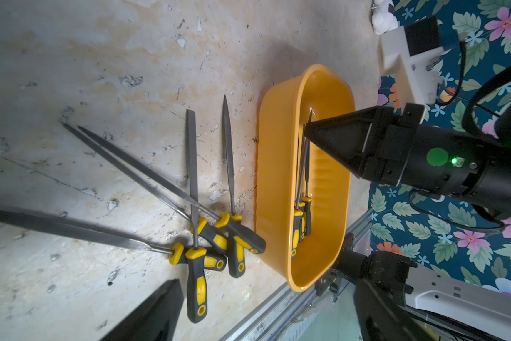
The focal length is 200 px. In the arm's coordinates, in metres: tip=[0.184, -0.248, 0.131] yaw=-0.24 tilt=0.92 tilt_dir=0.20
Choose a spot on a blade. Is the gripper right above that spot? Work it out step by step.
Blade: pixel (226, 129)
Going straight down, the gripper lands at: (165, 227)
Offset right in the image ≈ 0.062 m
Offset up in the image ≈ 0.083 m
Image right, in the arm's axes = (cos(yaw), sin(yaw)) = (cos(-0.24), sin(-0.24)) = (0.971, -0.238)
Image up, in the arm's axes = (-sin(yaw), cos(yaw)) = (0.238, 0.971)
Move = offset right × image right + offset up × image up = 0.062 × (0.971, -0.238) + 0.083 × (0.238, 0.971) = (0.080, 0.066) m
Goal = tip + move = (0.184, -0.248) + (0.080, 0.066) = (0.264, -0.182) m
Distance to move = √(0.080² + 0.066²) = 0.104 m
Lined up (within 0.02 m)? 0.104 ≥ 0.02, so no
